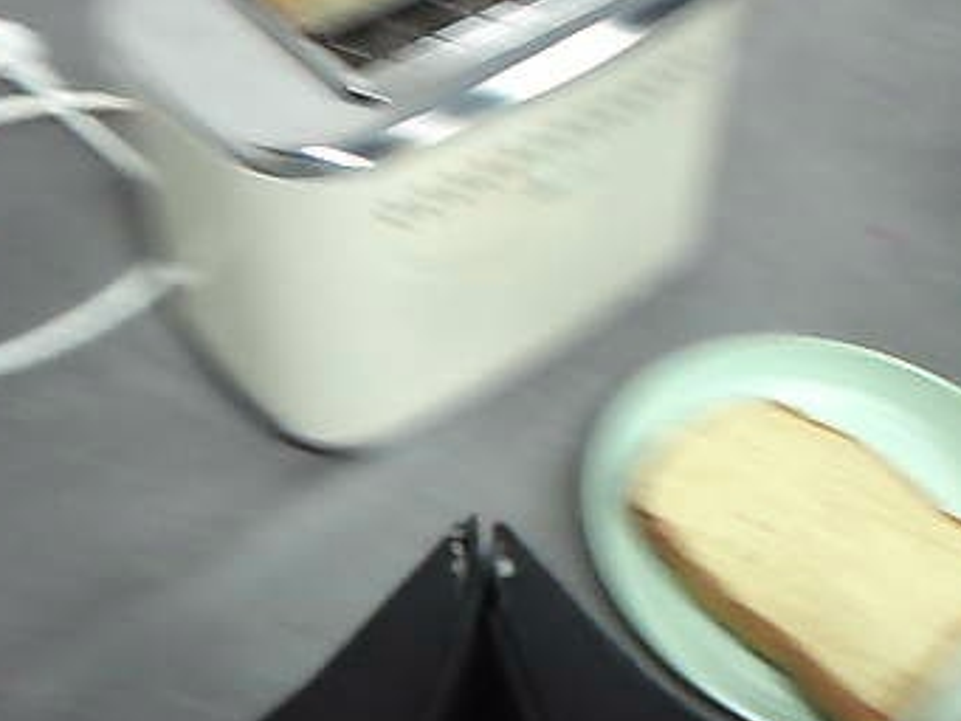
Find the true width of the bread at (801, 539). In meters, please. 0.139 m
